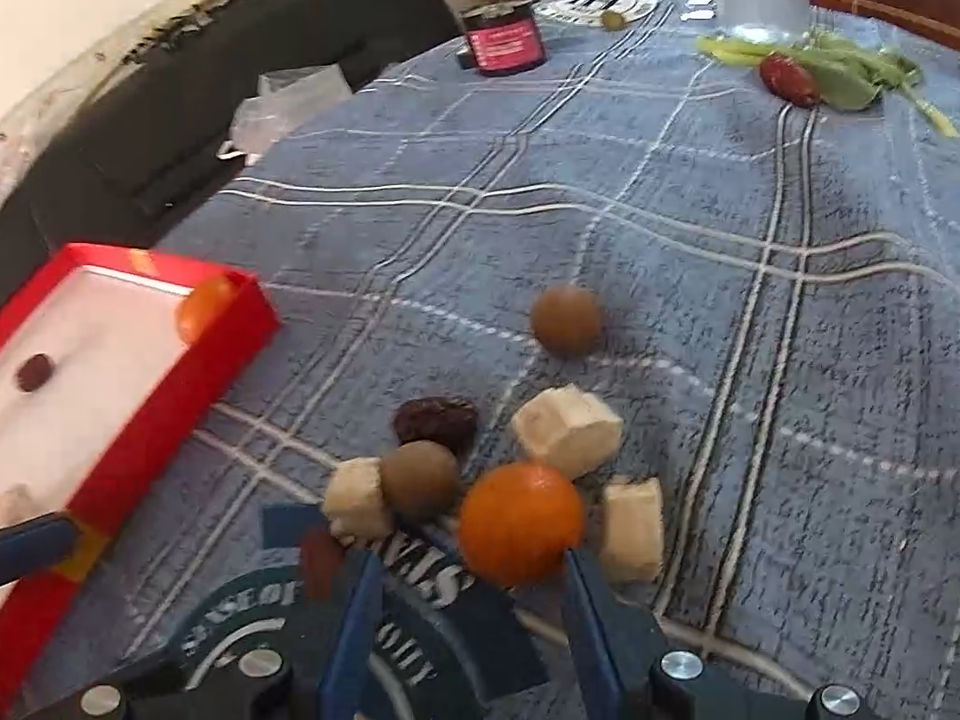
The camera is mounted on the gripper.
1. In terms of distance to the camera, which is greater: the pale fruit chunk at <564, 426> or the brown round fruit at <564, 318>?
My answer is the brown round fruit.
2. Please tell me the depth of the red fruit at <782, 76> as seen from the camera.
Its depth is about 23.3 cm.
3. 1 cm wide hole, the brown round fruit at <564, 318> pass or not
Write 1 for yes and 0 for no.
0
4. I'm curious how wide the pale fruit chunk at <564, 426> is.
About 2.5 cm, judging by the image.
